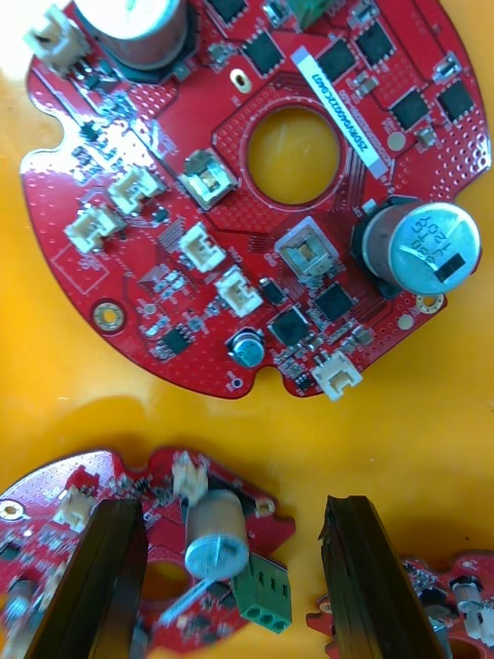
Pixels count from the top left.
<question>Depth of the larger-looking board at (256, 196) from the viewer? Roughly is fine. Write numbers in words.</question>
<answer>eight centimetres</answer>
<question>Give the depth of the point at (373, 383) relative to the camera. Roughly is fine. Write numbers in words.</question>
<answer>ten centimetres</answer>
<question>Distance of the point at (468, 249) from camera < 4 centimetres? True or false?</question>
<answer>false</answer>
